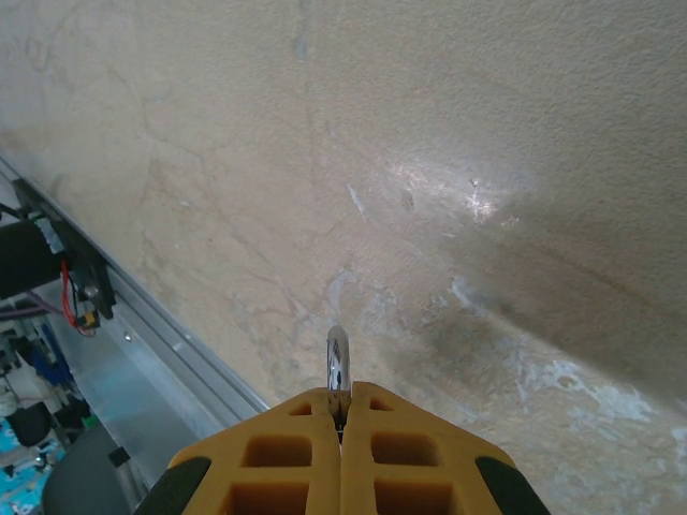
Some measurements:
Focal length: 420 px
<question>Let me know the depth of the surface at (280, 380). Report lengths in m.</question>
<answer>0.204 m</answer>
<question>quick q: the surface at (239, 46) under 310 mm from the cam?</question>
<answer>yes</answer>
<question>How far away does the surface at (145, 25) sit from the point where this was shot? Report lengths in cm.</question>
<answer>16.4 cm</answer>
